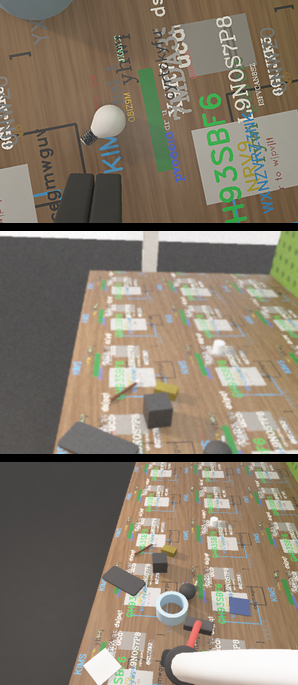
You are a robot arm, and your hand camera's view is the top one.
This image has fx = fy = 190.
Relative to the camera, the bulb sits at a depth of 17.6 centimetres.
